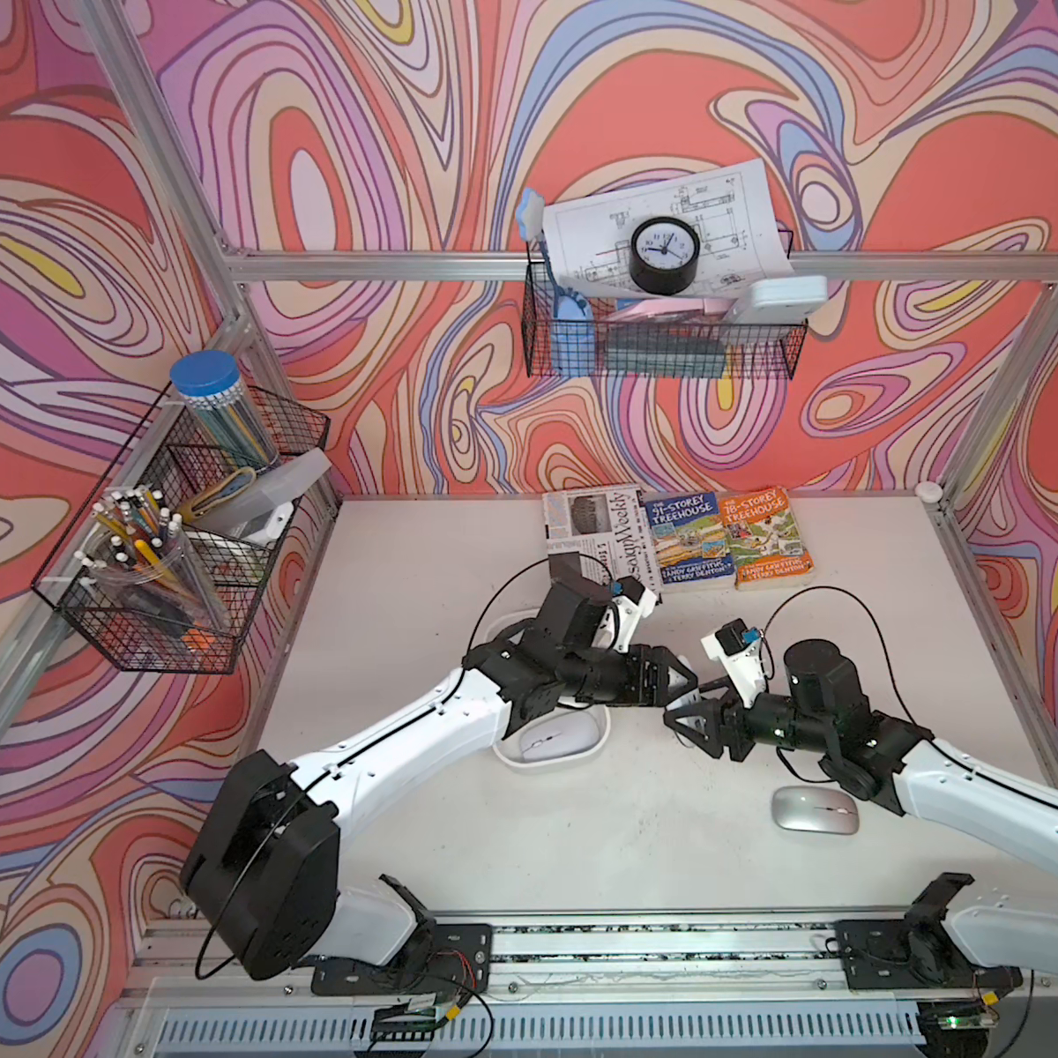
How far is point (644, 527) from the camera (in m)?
1.129
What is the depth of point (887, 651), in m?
0.684
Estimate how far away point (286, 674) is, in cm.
100.5
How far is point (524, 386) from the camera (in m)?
1.094
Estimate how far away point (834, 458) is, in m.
1.214
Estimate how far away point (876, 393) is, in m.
1.112
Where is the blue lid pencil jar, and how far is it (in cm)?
(236, 428), 74.9 cm
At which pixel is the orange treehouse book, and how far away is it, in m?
(764, 548), 1.115 m
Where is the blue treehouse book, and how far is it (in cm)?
(688, 533), 113.9 cm
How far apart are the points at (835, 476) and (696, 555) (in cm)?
35.6
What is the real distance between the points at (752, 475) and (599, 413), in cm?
32.0
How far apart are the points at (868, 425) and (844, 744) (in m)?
0.712
